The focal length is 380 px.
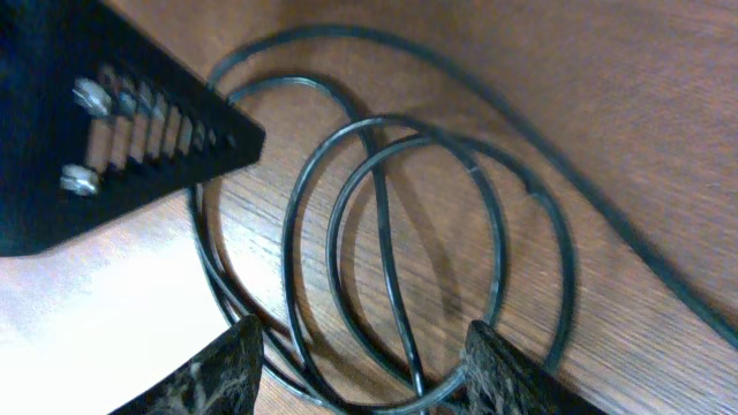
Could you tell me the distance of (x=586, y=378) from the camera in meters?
0.15

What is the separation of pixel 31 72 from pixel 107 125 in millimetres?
20

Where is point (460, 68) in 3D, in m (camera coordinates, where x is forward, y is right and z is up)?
(0.171, 0.043, 0.063)

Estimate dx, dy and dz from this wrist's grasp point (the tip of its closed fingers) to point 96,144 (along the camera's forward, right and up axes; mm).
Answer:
(2, -70, 51)

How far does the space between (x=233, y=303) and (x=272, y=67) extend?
144 mm

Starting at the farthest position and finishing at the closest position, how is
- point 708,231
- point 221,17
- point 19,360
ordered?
point 19,360 → point 221,17 → point 708,231

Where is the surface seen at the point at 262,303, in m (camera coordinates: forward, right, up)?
(0.220, -0.061, -0.057)

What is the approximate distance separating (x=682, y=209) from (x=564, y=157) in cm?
4.4

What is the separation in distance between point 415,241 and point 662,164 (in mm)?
102

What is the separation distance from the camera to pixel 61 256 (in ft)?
1.02

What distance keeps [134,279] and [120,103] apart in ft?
0.71

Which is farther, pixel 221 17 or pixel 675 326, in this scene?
pixel 221 17

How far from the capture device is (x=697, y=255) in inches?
5.28

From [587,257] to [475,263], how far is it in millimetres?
44

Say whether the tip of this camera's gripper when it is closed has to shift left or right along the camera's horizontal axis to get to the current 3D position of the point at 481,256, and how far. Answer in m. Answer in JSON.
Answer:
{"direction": "right", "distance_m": 0.052}

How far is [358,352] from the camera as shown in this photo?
19.3 cm

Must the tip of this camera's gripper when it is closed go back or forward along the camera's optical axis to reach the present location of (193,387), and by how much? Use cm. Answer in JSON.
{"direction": "back", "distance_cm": 3.4}

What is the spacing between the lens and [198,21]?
0.24 metres

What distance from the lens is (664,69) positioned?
0.14m

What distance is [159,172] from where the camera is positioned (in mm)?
117

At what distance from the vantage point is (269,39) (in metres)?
0.22

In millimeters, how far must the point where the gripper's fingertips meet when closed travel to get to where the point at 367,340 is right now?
101

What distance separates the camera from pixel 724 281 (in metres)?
0.13

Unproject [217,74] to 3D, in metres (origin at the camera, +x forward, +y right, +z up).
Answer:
(0.237, -0.094, 0.084)

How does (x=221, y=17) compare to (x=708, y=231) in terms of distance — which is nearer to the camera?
(x=708, y=231)

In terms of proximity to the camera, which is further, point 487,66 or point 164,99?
point 487,66

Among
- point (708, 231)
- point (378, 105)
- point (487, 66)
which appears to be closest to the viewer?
point (708, 231)
